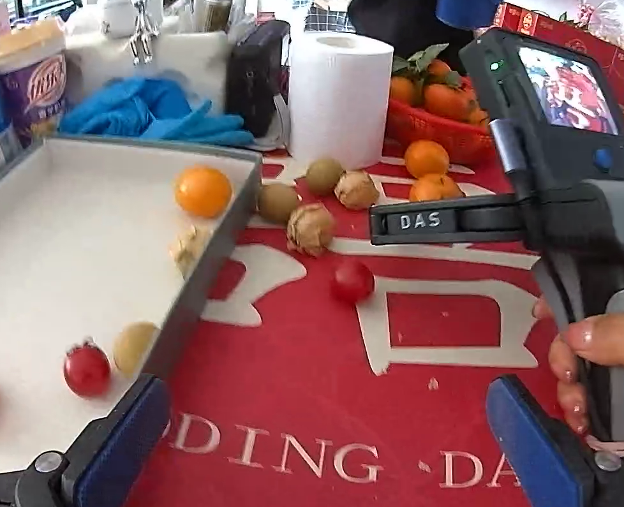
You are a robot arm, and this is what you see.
Prompt: Checking: how far is the surface at (142,45) from my camera right now?
Response: Approx. 0.273 m

Prompt: What's the range from the camera to the surface at (143,434)?
Response: Approx. 0.090 m

Prompt: How much more distant than the tomato at (351,281) is the surface at (483,145)?
Response: Approx. 0.105 m

